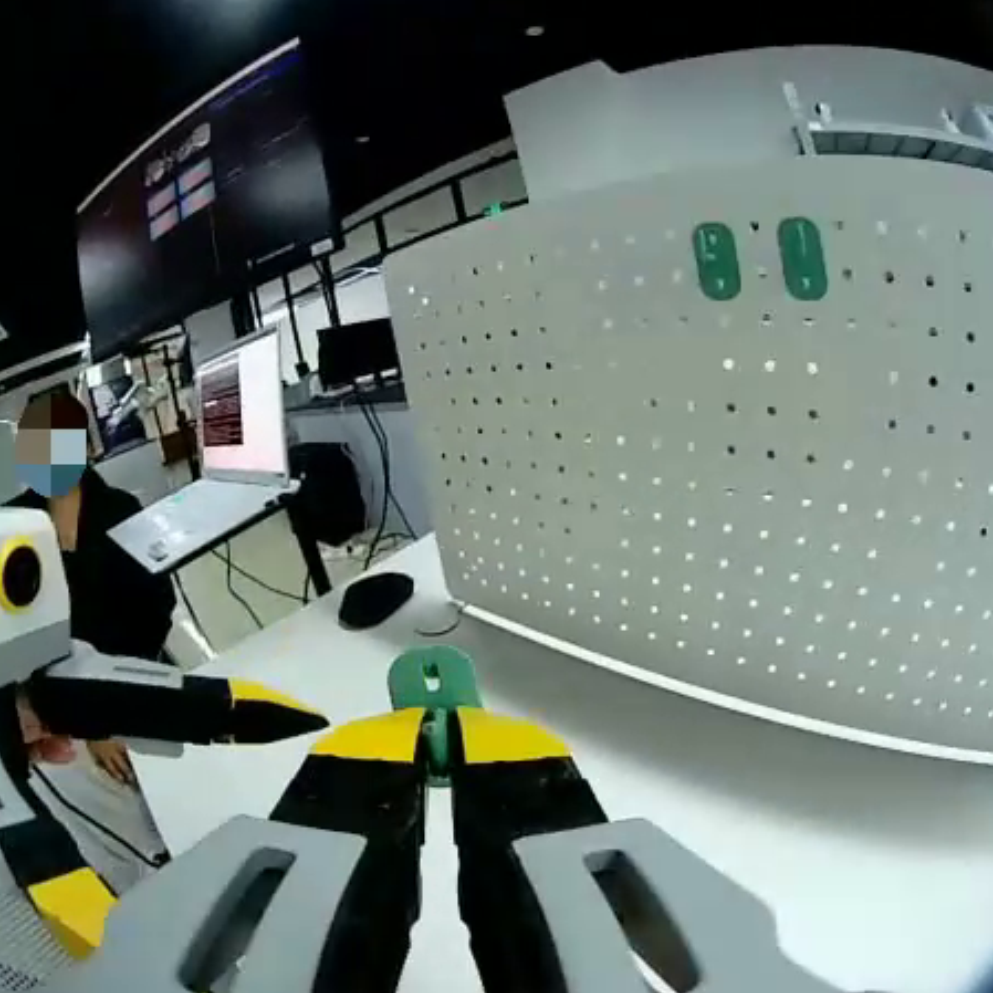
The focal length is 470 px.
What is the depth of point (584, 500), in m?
0.33
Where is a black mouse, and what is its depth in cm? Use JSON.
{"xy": [383, 593], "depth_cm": 54.6}
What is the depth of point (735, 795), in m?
0.21
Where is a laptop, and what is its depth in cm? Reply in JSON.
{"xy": [244, 478], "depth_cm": 75.9}
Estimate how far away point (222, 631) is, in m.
1.93
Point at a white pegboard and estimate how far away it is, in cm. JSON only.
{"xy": [826, 509], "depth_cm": 19.8}
